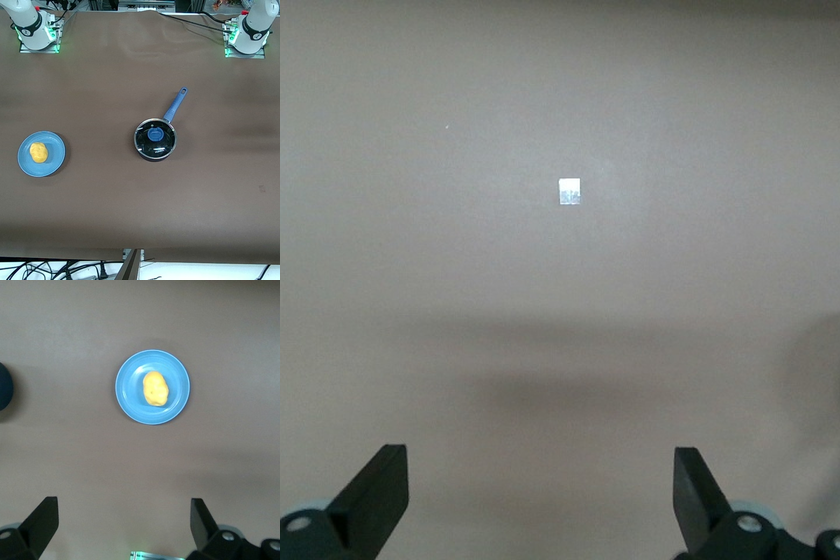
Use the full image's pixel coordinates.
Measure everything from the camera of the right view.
### In the left-right direction, how far is the small white tag at (x=570, y=192) from the fingers? I need it in cm. Leave out the unit. Count right as positive.
+0.9

### Advance the TCP 70 cm along its approach direction: would it remain short of the small white tag at (x=570, y=192)? (Y/N)
N

